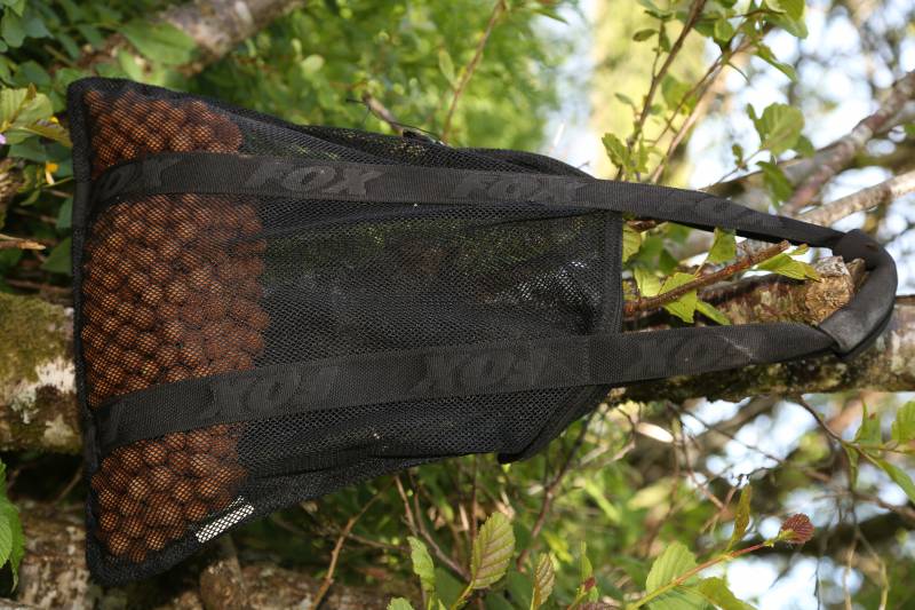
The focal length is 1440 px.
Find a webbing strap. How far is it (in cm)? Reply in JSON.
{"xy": [476, 358], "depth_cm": 104.3}
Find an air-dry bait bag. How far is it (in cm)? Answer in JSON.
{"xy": [355, 308], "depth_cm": 104.8}
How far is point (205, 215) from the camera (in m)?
1.05
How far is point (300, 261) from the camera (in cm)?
105.5
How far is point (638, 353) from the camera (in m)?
1.03
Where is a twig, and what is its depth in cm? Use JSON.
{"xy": [703, 279], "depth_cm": 109.1}
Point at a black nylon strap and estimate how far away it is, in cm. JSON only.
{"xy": [442, 192], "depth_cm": 105.8}
